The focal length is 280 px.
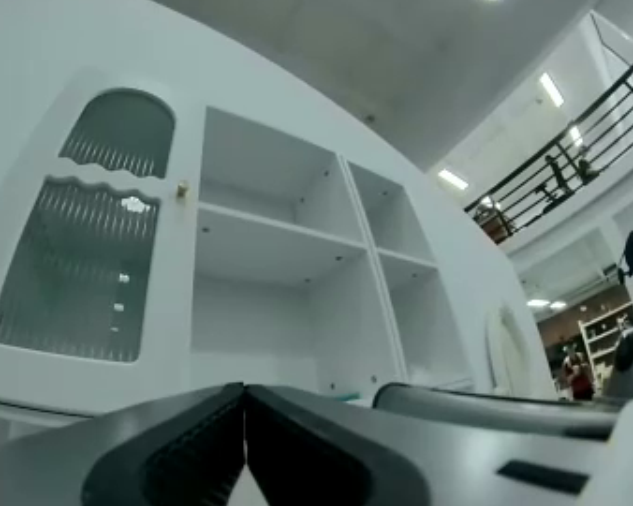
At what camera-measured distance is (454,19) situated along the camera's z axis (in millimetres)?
3667

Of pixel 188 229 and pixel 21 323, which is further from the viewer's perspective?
pixel 188 229

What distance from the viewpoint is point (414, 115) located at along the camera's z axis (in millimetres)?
4996

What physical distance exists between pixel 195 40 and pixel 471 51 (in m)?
4.771

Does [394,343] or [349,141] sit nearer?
[394,343]

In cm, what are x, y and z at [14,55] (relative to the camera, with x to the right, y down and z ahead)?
(-110.9, -78.8, 54.3)

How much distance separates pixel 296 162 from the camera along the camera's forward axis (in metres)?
0.794

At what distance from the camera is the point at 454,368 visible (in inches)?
27.78

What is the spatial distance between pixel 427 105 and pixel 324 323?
17.674 feet

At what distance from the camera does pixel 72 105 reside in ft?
1.143

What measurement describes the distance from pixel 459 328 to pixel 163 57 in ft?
5.216

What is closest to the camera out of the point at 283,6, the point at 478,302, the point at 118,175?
the point at 118,175

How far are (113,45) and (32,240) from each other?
1268 mm

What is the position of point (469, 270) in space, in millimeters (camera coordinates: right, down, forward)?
(925, 109, 1700)

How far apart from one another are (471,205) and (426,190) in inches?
151.70

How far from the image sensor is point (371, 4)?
3.491m

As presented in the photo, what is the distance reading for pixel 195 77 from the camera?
3.551 feet

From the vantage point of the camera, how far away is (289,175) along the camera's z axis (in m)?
0.833

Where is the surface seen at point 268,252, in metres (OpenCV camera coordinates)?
(-0.099, -0.002, 0.591)

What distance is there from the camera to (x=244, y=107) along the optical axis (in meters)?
1.160

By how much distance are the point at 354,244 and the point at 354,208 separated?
116mm

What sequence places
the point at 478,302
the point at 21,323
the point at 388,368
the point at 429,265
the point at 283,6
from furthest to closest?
the point at 283,6, the point at 478,302, the point at 429,265, the point at 388,368, the point at 21,323

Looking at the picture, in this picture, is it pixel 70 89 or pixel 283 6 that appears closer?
pixel 70 89
